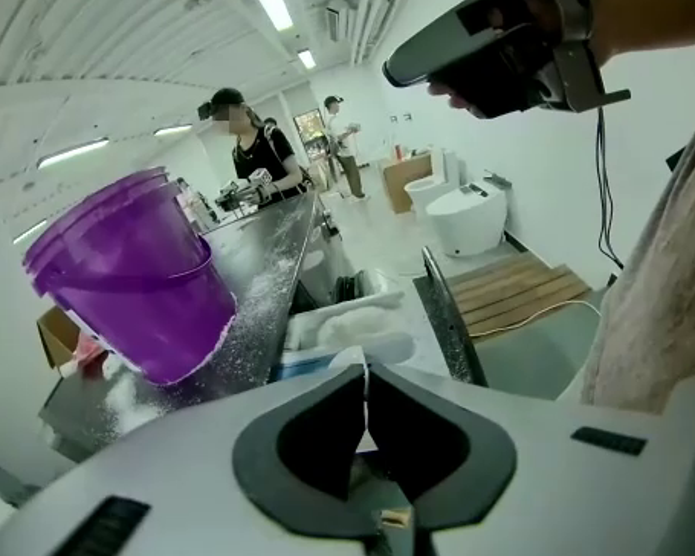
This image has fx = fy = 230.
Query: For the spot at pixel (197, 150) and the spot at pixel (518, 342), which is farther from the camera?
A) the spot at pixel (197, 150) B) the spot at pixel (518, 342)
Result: A
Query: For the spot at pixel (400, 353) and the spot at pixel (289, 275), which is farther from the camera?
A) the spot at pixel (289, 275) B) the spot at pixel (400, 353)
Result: A
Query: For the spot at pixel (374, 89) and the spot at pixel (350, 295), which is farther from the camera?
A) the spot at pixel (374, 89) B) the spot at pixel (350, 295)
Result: A
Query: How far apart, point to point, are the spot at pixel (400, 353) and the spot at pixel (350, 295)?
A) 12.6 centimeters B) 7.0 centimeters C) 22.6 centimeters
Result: C
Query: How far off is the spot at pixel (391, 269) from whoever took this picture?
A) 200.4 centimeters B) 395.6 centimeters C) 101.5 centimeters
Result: A
